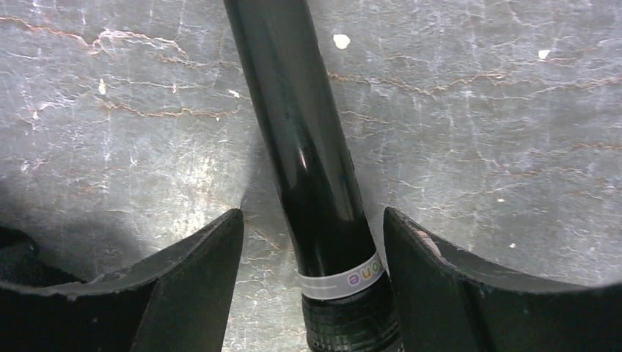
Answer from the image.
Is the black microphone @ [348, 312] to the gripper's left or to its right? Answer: right
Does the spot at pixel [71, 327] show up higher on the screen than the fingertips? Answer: no
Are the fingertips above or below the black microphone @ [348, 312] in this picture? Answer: above
